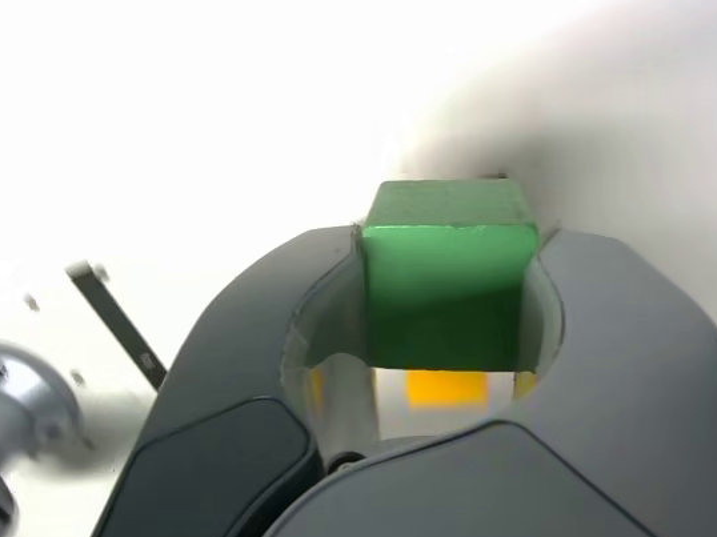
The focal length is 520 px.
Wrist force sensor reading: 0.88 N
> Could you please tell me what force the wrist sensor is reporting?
The wrist force sensor is reporting 0.88 N.
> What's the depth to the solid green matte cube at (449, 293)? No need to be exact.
Approx. 116 mm.
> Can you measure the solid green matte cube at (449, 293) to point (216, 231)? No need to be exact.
Approx. 238 mm.
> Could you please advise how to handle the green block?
Grip it firmly by opposite sides.
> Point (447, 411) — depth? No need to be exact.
Approx. 371 mm.
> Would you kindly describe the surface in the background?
It is a bright, white surface with a soft shadow towards the upper right.
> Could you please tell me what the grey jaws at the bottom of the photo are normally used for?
They are normally used for gripping and holding objects.
